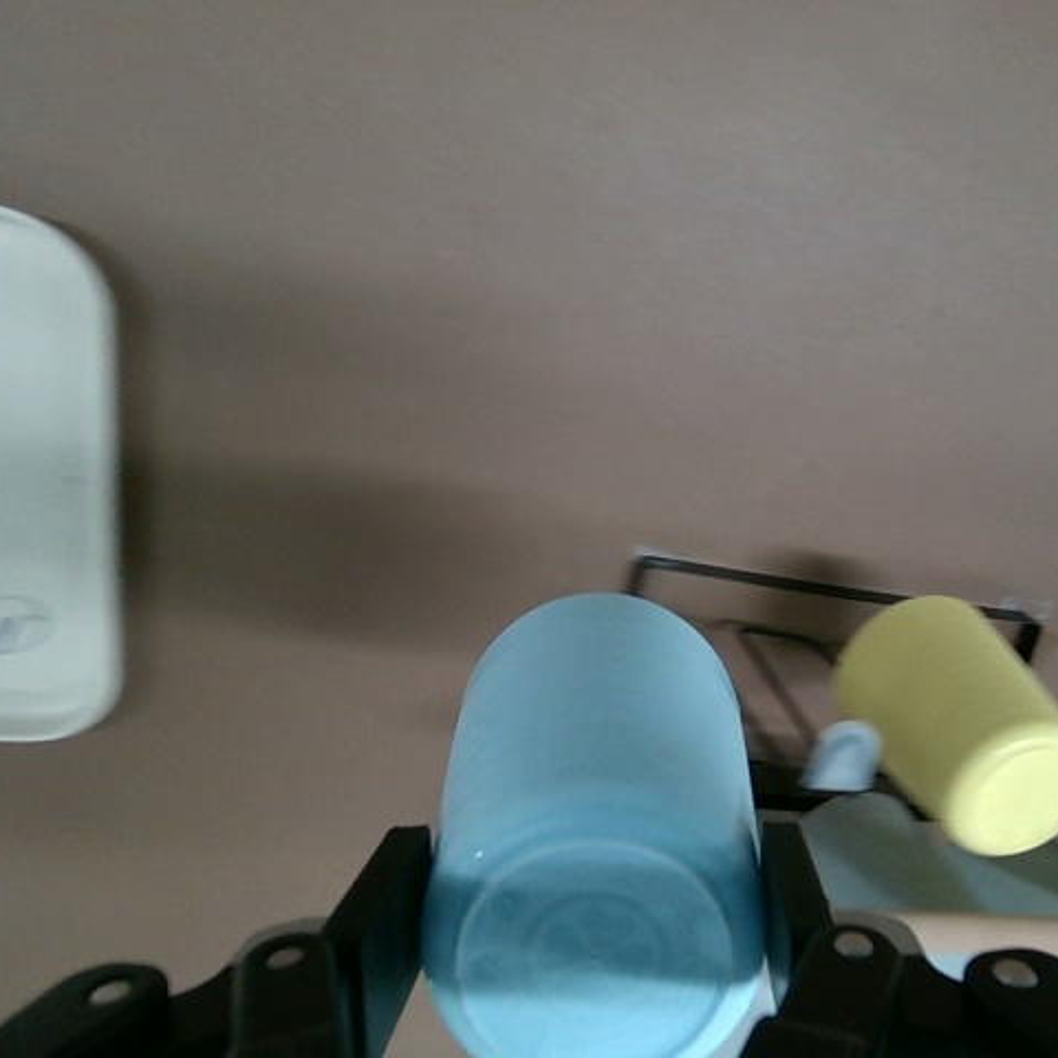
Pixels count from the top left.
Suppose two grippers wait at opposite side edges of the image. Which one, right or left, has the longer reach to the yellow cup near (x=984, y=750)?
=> left
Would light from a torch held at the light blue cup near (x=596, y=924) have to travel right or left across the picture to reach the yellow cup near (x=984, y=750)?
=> right
